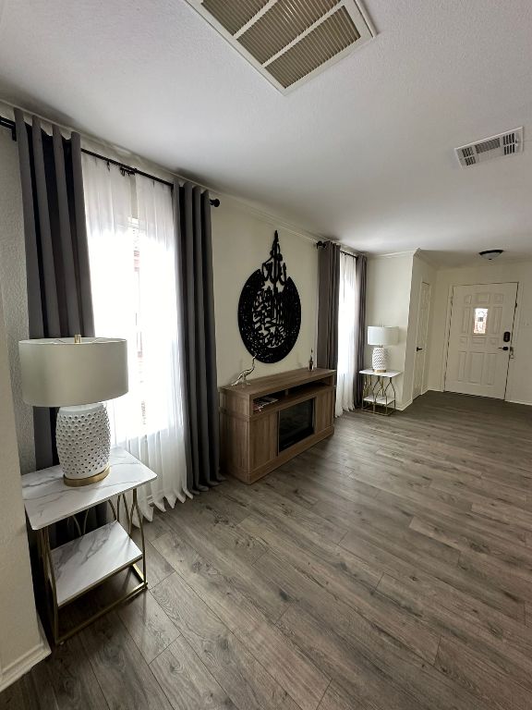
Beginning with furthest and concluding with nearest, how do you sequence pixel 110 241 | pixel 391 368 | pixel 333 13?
1. pixel 391 368
2. pixel 110 241
3. pixel 333 13

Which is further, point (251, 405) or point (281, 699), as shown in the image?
point (251, 405)

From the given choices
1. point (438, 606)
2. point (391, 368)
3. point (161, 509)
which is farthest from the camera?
point (391, 368)

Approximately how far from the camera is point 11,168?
4.85 ft

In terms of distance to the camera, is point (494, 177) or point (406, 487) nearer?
point (494, 177)

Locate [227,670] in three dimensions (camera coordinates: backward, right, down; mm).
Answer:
(-1179, -159, 1305)

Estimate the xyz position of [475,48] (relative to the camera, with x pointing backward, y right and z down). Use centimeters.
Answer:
(-109, 80, -117)

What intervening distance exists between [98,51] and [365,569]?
9.24 ft

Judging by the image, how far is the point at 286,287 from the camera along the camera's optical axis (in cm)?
330

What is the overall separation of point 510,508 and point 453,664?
1.52 m

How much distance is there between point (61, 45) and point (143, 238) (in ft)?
3.17

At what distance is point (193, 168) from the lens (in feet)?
6.77

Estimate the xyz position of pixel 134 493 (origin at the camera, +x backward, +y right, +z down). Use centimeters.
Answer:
(-154, -71, 75)

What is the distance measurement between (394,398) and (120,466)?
4118 millimetres

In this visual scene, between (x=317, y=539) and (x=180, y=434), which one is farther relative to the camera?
(x=180, y=434)

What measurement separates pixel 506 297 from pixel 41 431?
670cm

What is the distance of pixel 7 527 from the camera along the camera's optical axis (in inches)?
43.7

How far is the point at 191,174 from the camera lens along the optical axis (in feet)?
7.07

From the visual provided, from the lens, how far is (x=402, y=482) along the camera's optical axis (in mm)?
2570

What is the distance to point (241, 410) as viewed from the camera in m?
2.49

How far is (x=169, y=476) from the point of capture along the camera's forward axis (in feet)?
7.38

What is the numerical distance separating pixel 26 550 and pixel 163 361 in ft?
4.15

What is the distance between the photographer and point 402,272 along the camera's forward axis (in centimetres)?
442
